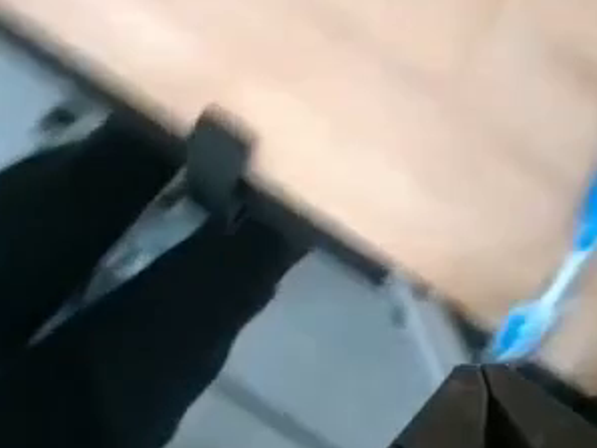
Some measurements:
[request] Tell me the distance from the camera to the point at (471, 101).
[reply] 238 millimetres
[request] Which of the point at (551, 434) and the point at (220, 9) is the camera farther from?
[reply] the point at (220, 9)
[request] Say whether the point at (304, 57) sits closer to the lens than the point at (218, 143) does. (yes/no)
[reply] yes
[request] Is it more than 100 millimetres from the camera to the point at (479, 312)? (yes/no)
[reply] yes
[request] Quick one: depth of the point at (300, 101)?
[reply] 285 millimetres
